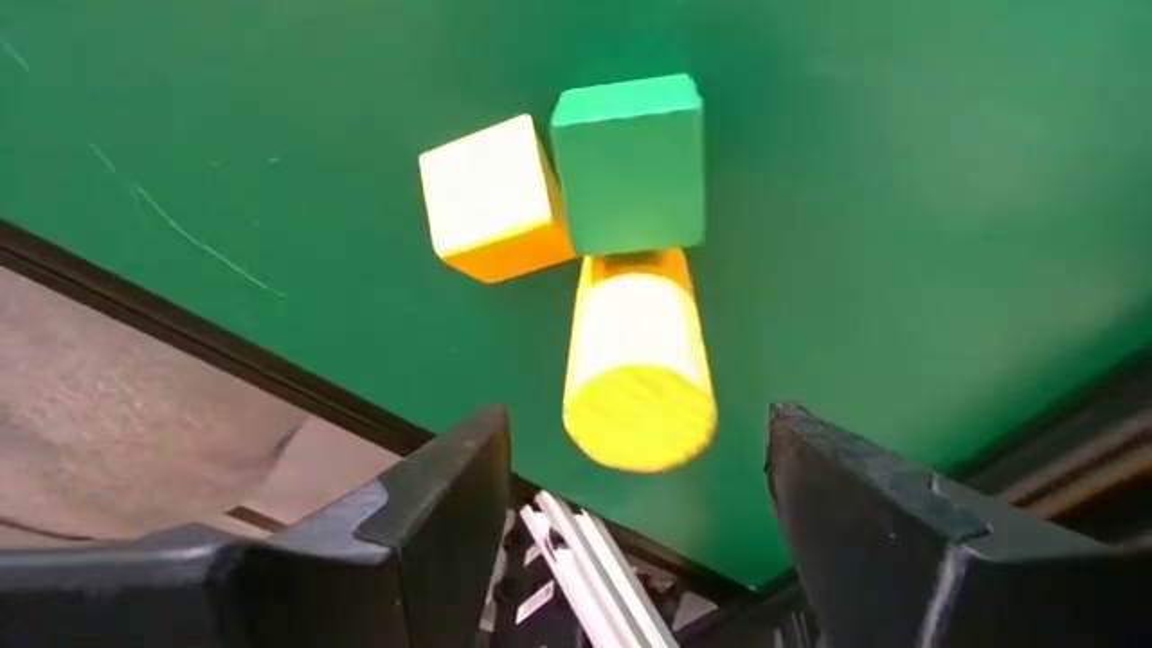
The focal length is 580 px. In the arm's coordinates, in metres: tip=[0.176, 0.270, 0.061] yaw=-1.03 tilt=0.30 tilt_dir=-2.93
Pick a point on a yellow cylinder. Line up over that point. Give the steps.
Yellow cylinder: at (634, 360)
Going straight down, the gripper lands at: (645, 385)
Offset right in the image ≈ -0.003 m
Offset up in the image ≈ 0.005 m
Image right, in the arm's axes = (cos(yaw), sin(yaw)) = (cos(-1.03), sin(-1.03)) = (0.515, -0.857)
Image up, in the arm's axes = (-sin(yaw), cos(yaw)) = (0.857, 0.515)
Move = offset right × image right + offset up × image up = -0.003 × (0.515, -0.857) + 0.005 × (0.857, 0.515) = (0.003, 0.005) m
Target = tip + move = (0.176, 0.270) + (0.003, 0.005) = (0.179, 0.275) m
Length of the move = √(0.003² + 0.005²) = 0.006 m
Already lined up (within 0.02 m)? 0.006 < 0.02, so yes
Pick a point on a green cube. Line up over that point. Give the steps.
Green cube: at (627, 162)
Going straight down, the gripper lands at: (645, 385)
Offset right in the image ≈ -0.006 m
Offset up in the image ≈ 0.034 m
Image right, in the arm's axes = (cos(yaw), sin(yaw)) = (cos(-1.03), sin(-1.03)) = (0.515, -0.857)
Image up, in the arm's axes = (-sin(yaw), cos(yaw)) = (0.857, 0.515)
Move = offset right × image right + offset up × image up = -0.006 × (0.515, -0.857) + 0.034 × (0.857, 0.515) = (0.026, 0.023) m
Target = tip + move = (0.176, 0.270) + (0.026, 0.023) = (0.202, 0.293) m
Length of the move = √(0.026² + 0.023²) = 0.035 m
Already lined up (within 0.02 m)? 0.035 ≥ 0.02, so no
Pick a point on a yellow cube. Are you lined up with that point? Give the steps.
Yellow cube: at (490, 198)
Going straight down, the gripper lands at: (645, 385)
Offset right in the image ≈ -0.040 m
Offset up in the image ≈ 0.019 m
Image right, in the arm's axes = (cos(yaw), sin(yaw)) = (cos(-1.03), sin(-1.03)) = (0.515, -0.857)
Image up, in the arm's axes = (-sin(yaw), cos(yaw)) = (0.857, 0.515)
Move = offset right × image right + offset up × image up = -0.040 × (0.515, -0.857) + 0.019 × (0.857, 0.515) = (-0.004, 0.044) m
Target = tip + move = (0.176, 0.270) + (-0.004, 0.044) = (0.172, 0.314) m
Length of the move = √((-0.004)² + 0.044²) = 0.044 m
Lined up (within 0.02 m)? 0.044 ≥ 0.02, so no
